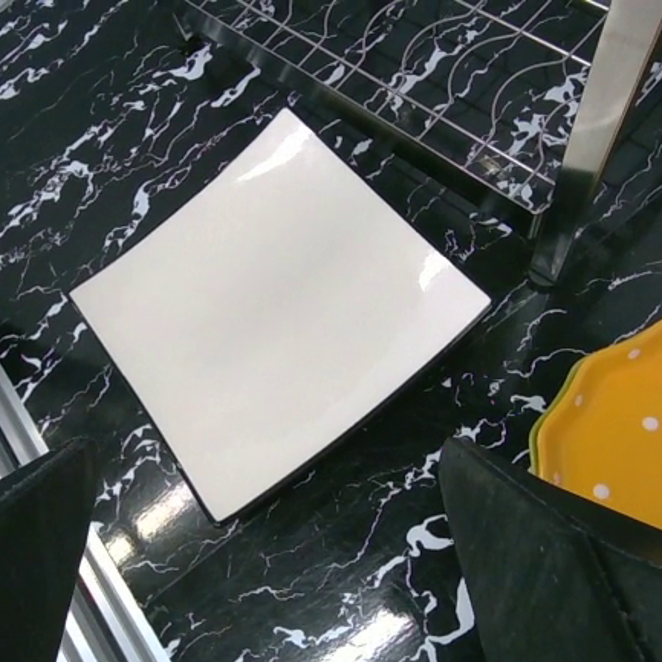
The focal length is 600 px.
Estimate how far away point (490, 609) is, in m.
0.117
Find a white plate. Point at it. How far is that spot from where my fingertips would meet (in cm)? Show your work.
Where the fingertips would meet: at (267, 451), depth: about 14.9 cm
White plate: at (274, 312), depth: about 40.7 cm
Forward = object depth - fingertip depth = 40.7 - 14.9 = 25.8 cm
Right of the fingertips: about 0.1 cm
Down from the fingertips: about -6.1 cm
Straight-line distance = sqrt(forward^2 + right^2 + down^2) = sqrt(25.8^2 + 0.1^2 + (-6.1)^2) = 26.5 cm
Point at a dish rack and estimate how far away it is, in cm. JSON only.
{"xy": [471, 84], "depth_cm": 45.1}
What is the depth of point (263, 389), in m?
0.391
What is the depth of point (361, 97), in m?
0.473
